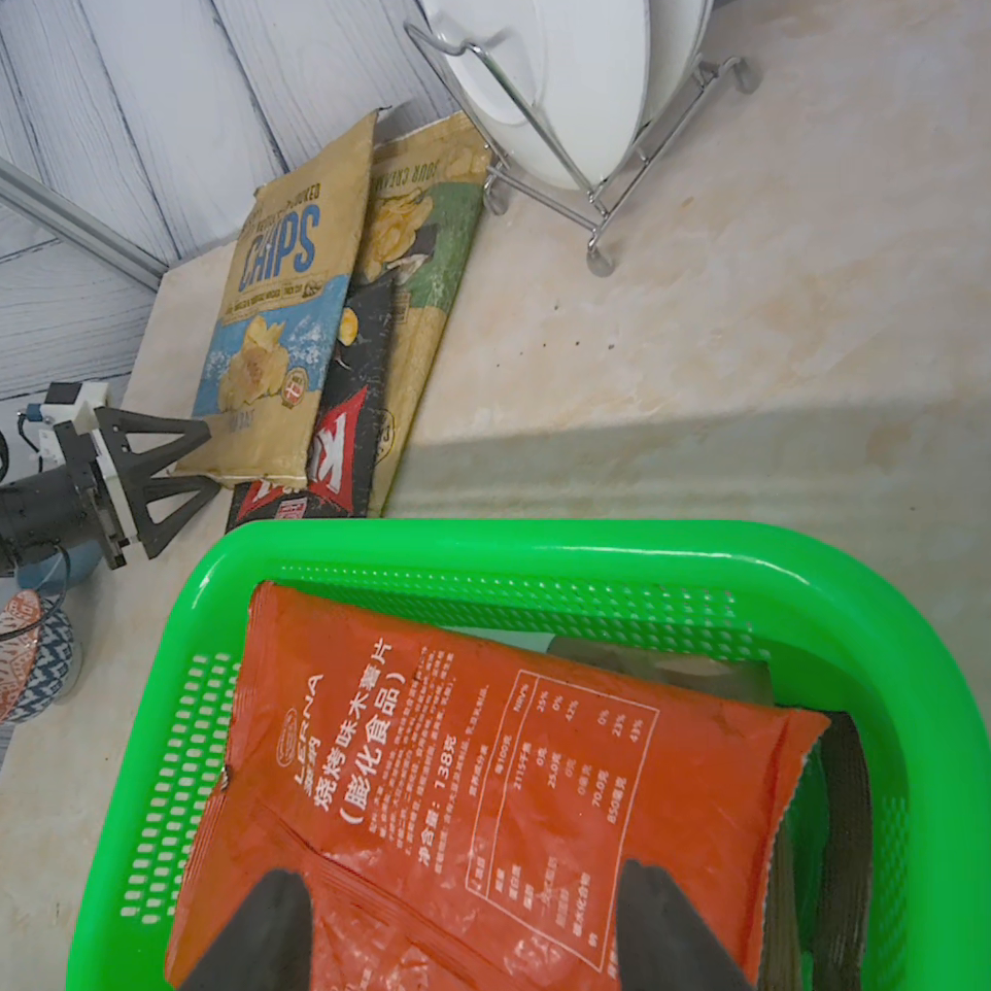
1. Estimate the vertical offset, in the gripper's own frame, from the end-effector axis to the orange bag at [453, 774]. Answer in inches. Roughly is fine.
4 in down
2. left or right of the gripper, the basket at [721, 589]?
right
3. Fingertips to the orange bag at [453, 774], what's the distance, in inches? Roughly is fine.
6 in
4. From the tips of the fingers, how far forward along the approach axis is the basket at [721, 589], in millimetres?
119 mm
